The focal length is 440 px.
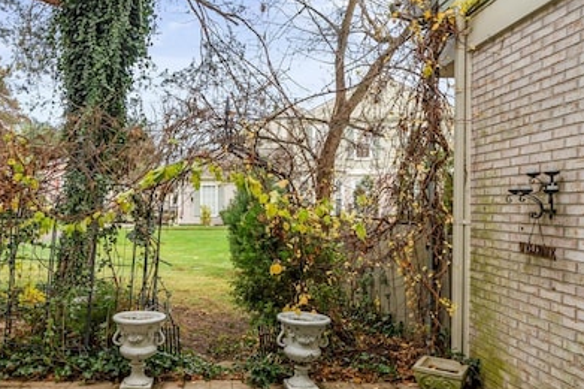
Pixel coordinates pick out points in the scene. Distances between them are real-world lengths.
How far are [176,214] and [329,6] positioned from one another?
166 inches

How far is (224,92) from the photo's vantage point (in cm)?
588

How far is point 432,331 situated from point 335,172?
1.72 meters

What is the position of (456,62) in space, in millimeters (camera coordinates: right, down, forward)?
(1380, -1136, 4133)

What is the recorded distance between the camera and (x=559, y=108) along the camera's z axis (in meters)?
3.04

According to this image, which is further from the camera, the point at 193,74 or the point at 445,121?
the point at 193,74

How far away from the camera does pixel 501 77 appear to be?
3.63 m

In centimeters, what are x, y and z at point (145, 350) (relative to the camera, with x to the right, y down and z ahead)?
(-117, 125, 333)

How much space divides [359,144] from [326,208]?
1.40 metres

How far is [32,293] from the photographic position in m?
3.56

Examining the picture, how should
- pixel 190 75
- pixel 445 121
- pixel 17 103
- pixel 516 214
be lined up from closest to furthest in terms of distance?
pixel 516 214 < pixel 445 121 < pixel 190 75 < pixel 17 103

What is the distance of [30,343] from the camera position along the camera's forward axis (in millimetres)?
3675

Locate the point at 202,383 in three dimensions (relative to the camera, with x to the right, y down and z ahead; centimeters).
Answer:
(-77, 160, 360)

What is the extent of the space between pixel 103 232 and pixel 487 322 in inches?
129

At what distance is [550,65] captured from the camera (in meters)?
3.13

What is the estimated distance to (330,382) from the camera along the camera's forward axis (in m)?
3.85

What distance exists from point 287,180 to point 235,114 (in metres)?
0.81

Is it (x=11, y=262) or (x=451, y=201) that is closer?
(x=11, y=262)

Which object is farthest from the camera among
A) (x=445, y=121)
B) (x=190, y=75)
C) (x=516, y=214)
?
(x=190, y=75)

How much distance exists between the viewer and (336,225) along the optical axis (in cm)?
388

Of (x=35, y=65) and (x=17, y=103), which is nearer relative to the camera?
(x=35, y=65)

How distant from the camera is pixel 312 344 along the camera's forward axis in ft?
11.8

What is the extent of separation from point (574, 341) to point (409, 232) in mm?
1704
